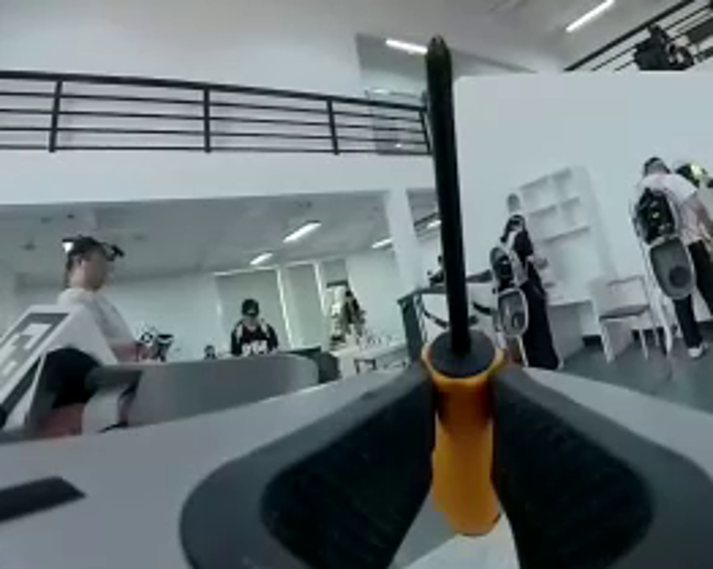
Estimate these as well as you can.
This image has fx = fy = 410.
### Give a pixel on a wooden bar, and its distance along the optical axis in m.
I can't answer that: there isn't a wooden bar in the photo.

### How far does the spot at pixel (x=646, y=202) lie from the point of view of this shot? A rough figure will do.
The camera's distance to the spot at pixel (x=646, y=202) comes out to 2.6 meters.

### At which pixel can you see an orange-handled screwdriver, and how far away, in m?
(x=461, y=436), 0.1 meters

